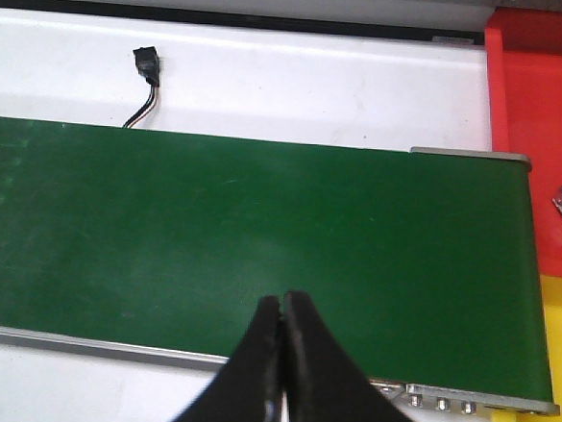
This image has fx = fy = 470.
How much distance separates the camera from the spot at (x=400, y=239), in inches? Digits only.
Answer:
11.6
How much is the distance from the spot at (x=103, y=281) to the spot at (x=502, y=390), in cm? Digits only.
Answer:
23.5
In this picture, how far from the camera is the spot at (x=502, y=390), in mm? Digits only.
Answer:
254
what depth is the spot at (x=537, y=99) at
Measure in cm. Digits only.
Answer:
41.8
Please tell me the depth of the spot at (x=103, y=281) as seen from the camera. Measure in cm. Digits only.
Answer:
29.2
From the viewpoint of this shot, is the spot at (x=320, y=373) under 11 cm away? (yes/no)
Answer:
Yes.
